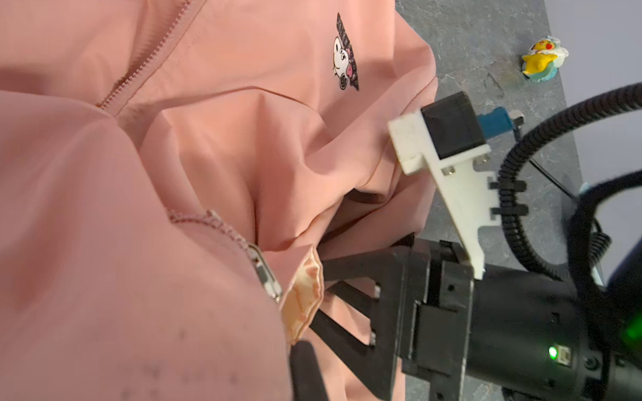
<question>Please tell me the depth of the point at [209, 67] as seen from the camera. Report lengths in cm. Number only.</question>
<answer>19.4</answer>
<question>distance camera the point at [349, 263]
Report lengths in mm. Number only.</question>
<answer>197</answer>
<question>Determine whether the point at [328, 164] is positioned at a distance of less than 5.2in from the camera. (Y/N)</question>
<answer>N</answer>
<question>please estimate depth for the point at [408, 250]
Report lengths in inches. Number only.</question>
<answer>7.3</answer>
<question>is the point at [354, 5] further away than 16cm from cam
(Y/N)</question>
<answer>Y</answer>
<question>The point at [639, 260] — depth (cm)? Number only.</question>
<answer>15.4</answer>
